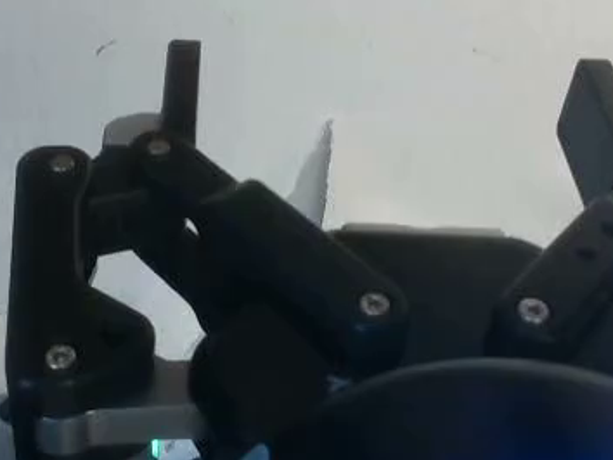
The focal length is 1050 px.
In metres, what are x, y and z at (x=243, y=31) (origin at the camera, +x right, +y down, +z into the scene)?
(-0.039, -0.122, 0.643)

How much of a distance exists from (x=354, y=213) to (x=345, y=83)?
0.353 feet

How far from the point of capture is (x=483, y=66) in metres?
0.663

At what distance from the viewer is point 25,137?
2.294ft

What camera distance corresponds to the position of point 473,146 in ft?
2.320

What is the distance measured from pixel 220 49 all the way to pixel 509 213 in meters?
0.240

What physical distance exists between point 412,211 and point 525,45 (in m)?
0.147

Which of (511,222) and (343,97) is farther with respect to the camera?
(511,222)

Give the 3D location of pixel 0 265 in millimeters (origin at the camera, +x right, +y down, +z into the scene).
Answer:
(-231, 27, 783)

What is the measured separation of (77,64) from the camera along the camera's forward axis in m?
0.658

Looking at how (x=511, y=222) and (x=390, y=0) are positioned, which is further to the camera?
(x=511, y=222)

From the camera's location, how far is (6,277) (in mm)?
793

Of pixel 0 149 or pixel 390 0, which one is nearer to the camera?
pixel 390 0

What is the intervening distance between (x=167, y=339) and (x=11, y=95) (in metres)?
0.248

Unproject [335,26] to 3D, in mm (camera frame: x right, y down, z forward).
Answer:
(17, -124, 642)

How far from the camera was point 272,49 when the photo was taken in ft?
2.138

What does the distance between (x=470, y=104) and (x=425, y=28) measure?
0.218ft

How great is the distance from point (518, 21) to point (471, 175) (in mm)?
122

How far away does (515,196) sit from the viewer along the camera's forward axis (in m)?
0.738

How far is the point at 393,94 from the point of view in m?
0.677

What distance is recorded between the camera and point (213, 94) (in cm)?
67.5
